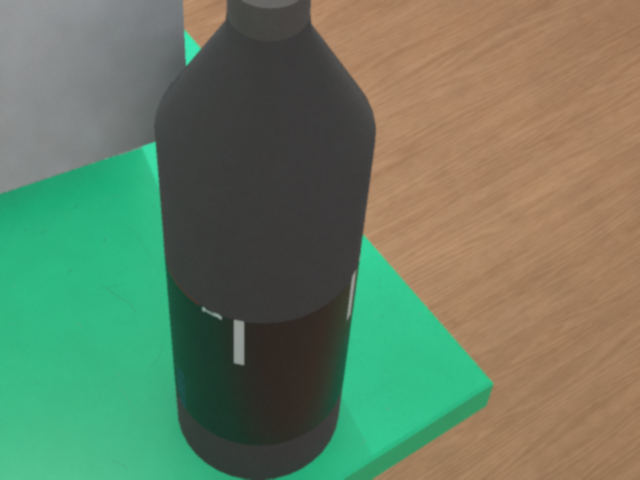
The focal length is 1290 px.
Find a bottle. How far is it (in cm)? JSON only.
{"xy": [262, 236], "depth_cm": 49.7}
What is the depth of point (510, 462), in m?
1.57
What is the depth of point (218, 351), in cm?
57.5
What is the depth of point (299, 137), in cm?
47.5
